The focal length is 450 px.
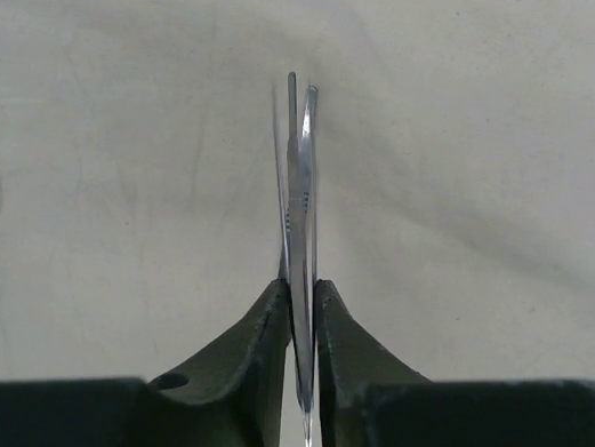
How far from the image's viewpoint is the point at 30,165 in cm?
22.2

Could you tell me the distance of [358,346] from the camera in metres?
0.09

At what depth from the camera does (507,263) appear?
20.7 centimetres

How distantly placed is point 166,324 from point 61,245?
67mm

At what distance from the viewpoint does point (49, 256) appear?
0.24 m

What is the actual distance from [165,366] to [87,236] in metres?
0.08

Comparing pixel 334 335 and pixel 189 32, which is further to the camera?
pixel 189 32

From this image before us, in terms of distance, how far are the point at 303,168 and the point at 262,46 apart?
0.182 ft

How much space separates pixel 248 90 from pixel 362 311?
120 mm

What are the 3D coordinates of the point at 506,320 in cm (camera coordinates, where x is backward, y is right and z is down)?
(-21.8, 10.5, 4.9)

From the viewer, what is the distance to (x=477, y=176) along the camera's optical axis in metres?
0.20

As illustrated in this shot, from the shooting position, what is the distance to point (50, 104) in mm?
210

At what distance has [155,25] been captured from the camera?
0.19 m

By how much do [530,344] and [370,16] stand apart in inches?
6.98

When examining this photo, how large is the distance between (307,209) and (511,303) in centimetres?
11.1

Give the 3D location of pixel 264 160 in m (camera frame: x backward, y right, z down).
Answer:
(-0.205, -0.015, -0.029)

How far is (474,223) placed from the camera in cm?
20.3

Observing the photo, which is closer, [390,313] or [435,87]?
[435,87]

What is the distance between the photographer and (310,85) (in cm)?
19.1

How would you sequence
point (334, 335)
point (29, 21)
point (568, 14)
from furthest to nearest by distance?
1. point (29, 21)
2. point (568, 14)
3. point (334, 335)

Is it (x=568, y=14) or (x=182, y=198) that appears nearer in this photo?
(x=568, y=14)

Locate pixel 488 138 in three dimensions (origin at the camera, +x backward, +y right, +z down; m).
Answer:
(-0.189, 0.084, -0.037)

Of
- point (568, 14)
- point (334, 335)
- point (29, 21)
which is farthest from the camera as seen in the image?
point (29, 21)
